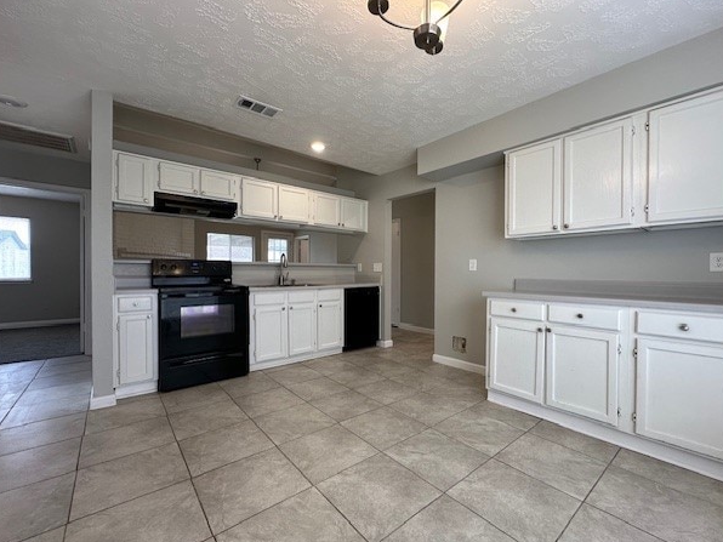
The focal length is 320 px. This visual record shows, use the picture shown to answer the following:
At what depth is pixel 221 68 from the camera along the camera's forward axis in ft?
7.52

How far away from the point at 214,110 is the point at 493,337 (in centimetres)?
313

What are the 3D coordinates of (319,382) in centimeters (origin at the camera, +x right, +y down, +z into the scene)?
(-41, 110, 314)

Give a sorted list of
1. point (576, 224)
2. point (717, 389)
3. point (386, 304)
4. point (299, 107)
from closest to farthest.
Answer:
point (717, 389), point (576, 224), point (299, 107), point (386, 304)

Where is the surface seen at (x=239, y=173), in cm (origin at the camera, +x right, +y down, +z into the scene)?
(-142, -113, 381)

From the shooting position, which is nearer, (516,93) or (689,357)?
(689,357)

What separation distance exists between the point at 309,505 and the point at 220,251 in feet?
10.7

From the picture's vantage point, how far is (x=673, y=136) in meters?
1.92

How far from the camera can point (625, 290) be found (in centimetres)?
234

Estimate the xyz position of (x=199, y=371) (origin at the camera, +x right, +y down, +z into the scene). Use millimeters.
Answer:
(-1544, 965, 3095)

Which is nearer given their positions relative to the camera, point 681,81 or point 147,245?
point 681,81

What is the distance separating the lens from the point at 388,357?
4.10 metres

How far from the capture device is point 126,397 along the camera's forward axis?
9.19 ft

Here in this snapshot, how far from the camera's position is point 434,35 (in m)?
1.37

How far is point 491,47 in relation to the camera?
200cm

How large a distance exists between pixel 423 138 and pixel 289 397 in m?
2.86

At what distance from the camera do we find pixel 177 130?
4.05 meters

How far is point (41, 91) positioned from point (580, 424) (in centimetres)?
483

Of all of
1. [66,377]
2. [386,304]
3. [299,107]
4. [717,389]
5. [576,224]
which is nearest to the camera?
[717,389]

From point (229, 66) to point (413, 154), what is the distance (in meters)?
2.21

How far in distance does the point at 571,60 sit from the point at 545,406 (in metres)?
2.40

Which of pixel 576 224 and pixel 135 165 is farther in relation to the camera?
pixel 135 165

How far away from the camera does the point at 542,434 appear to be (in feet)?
6.94
